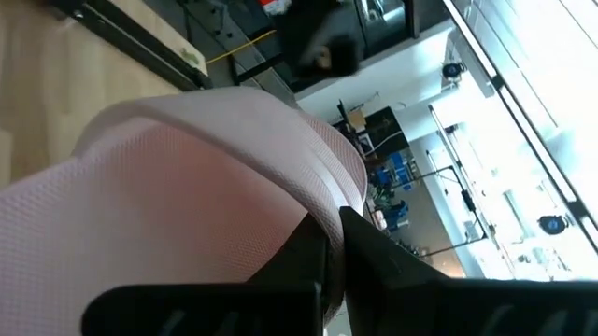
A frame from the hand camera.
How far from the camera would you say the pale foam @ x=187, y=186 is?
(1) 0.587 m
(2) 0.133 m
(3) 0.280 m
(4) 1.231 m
2
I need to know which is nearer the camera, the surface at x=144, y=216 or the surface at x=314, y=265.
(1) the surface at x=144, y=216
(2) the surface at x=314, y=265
2
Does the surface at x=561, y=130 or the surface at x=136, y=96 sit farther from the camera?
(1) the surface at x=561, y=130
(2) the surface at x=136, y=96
1
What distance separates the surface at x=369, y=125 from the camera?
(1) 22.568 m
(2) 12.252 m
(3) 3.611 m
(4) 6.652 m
3
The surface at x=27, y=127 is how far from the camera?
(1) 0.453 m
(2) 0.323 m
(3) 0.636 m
2
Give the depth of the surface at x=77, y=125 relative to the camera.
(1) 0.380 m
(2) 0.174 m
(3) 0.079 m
1
